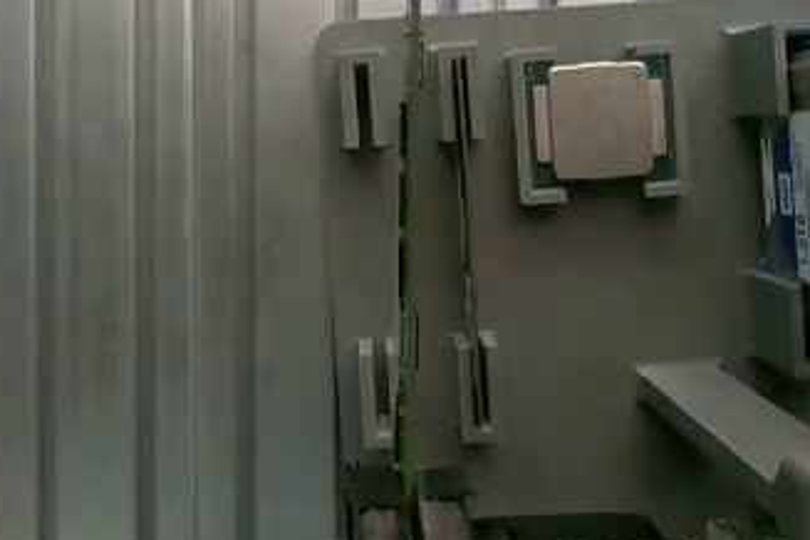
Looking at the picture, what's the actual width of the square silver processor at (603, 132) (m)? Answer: 0.038m
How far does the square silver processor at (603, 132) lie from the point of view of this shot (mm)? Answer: 366mm
